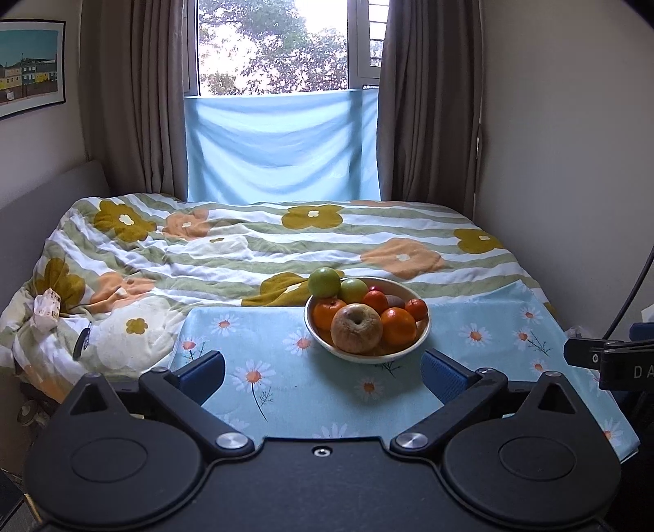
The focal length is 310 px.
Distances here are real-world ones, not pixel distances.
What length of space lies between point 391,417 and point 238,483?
35.1 centimetres

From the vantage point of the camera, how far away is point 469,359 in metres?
0.43

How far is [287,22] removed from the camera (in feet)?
4.04

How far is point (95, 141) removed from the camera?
1.27 m

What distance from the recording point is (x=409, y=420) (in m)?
0.35

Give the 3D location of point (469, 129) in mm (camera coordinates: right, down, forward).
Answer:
(798, -834, 1351)

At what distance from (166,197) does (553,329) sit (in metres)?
1.80

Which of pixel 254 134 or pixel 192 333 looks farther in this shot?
pixel 254 134

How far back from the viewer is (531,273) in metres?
1.09

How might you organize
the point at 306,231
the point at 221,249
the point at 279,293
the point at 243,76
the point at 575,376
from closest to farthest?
the point at 575,376
the point at 279,293
the point at 221,249
the point at 306,231
the point at 243,76

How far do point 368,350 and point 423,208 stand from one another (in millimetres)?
1240

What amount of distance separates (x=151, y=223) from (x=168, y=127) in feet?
1.91

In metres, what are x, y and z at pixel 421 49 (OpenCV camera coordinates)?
(0.510, -1.198, 1.154)

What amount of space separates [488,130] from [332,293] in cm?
141.0

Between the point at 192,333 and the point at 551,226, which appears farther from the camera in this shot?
the point at 551,226

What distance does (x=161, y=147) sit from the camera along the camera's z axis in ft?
4.65

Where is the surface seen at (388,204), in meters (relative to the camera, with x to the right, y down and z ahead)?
(0.335, -0.395, 1.467)

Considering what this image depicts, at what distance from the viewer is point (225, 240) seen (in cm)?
117.9

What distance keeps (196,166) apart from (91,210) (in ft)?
2.49

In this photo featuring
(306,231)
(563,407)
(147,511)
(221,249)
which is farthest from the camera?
(306,231)

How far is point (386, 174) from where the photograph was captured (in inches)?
63.26

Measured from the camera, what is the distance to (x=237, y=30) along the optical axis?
123.4 centimetres

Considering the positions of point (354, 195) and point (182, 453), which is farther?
point (354, 195)
